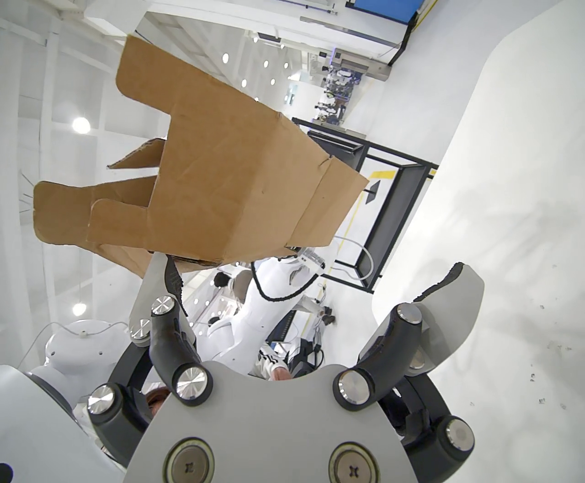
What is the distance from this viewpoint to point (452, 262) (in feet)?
1.027

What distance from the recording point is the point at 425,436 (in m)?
0.064

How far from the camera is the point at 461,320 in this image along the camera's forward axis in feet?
0.248

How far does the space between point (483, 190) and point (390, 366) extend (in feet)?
1.202

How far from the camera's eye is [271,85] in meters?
5.056

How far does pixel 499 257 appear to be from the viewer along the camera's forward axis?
242mm

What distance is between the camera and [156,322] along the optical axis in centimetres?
7.8

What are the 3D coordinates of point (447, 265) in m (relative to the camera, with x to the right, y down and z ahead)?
(0.259, 0.040, 0.321)

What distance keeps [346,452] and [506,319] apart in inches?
11.28

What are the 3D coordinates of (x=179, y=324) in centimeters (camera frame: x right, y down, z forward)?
(-3.7, 3.1, 8.1)

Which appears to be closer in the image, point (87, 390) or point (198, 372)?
point (198, 372)

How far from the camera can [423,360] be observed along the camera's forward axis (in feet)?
0.251

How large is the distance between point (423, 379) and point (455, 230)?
1.109 ft

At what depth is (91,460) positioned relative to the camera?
0.238m

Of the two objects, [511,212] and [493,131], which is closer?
[511,212]

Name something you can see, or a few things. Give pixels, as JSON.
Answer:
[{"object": "carton", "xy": [238, 182]}]

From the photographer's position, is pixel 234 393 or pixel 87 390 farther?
pixel 87 390

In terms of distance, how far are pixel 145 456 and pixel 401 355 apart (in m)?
0.071
